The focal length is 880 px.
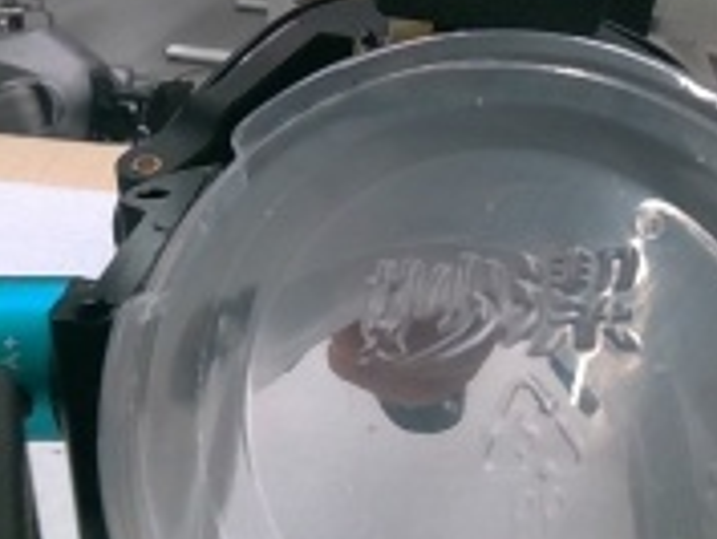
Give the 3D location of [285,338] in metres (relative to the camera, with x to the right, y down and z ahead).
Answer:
(-0.007, 0.006, 0.080)

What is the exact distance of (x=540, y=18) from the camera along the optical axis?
16.5cm

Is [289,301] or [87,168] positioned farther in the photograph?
[87,168]

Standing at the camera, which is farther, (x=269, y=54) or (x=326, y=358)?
(x=269, y=54)

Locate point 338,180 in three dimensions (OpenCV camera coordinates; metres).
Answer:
(-0.002, -0.008, 0.076)

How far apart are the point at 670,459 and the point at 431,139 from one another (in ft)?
0.110

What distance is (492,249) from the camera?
7.9 cm

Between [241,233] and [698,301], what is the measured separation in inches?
1.56

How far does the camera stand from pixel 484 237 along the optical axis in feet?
0.258

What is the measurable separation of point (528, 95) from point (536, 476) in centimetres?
3.2

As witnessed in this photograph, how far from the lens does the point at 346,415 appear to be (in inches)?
3.13

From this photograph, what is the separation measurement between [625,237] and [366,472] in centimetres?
3.0

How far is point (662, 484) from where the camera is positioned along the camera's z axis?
0.243 ft

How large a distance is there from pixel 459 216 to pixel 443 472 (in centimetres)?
2.2

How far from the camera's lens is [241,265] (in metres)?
0.078

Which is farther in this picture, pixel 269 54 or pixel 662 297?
pixel 269 54

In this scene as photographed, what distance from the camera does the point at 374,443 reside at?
0.079m

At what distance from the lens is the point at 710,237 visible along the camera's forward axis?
7.3cm

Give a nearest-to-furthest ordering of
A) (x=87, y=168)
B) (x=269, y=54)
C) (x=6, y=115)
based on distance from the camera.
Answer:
(x=269, y=54)
(x=87, y=168)
(x=6, y=115)

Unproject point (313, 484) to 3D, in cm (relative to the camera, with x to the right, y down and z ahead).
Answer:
(-0.4, 1.9, 7.9)

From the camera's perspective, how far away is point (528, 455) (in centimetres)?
7.6

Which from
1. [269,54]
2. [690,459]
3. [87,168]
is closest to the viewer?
[690,459]
